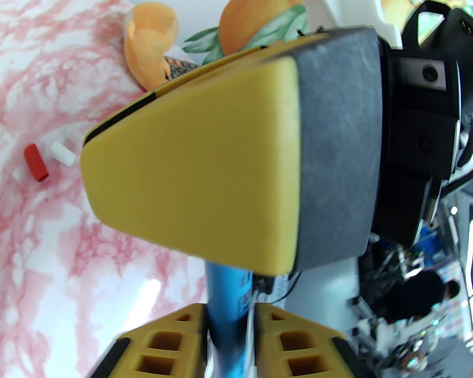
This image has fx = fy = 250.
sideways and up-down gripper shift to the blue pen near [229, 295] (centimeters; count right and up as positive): (0, 2)
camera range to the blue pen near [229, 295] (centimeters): 7
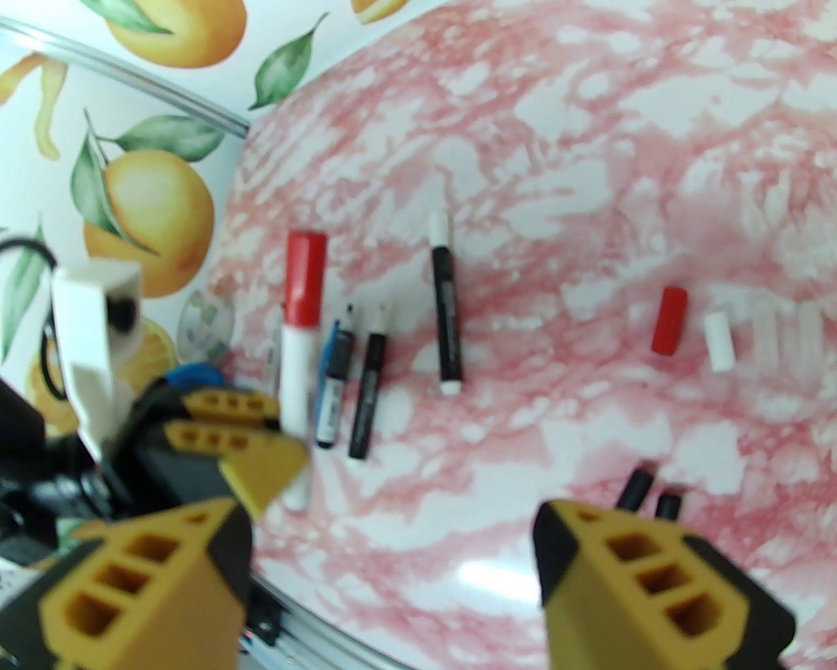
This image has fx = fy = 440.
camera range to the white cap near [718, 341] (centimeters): 18
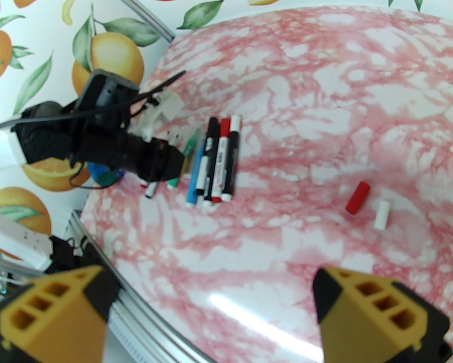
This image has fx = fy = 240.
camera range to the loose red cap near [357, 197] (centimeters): 23
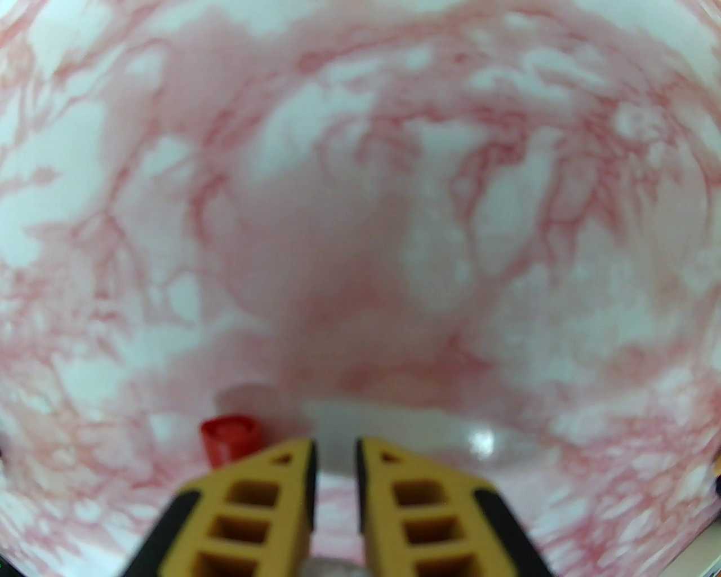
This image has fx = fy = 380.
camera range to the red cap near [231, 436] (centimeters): 9
